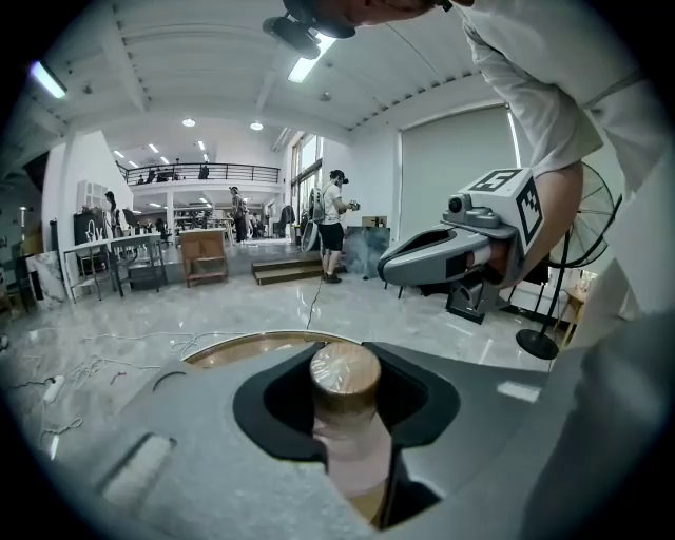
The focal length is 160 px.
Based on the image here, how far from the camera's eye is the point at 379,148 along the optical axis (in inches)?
96.16

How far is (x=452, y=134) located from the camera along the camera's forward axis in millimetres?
1570

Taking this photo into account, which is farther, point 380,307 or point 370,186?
point 370,186

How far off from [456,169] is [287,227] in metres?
6.566

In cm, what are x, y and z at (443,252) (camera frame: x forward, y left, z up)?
(12.9, -9.4, 1.2)

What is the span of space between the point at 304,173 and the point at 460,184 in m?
5.255

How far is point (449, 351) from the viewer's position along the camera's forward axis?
35.40 inches

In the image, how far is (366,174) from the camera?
2.802 metres

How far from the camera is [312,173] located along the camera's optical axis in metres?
5.007

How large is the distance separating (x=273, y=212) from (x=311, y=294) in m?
6.843

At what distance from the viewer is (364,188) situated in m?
2.899

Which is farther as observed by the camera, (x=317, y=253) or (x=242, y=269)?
(x=317, y=253)

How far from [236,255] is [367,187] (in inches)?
106.55

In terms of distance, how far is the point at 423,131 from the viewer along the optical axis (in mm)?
1902

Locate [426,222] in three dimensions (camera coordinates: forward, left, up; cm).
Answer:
(220.8, -132.9, 67.5)

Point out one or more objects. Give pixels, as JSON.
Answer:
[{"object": "container", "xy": [342, 385]}]

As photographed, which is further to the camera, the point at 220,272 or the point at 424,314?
the point at 220,272

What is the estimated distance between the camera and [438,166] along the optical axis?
1881 mm
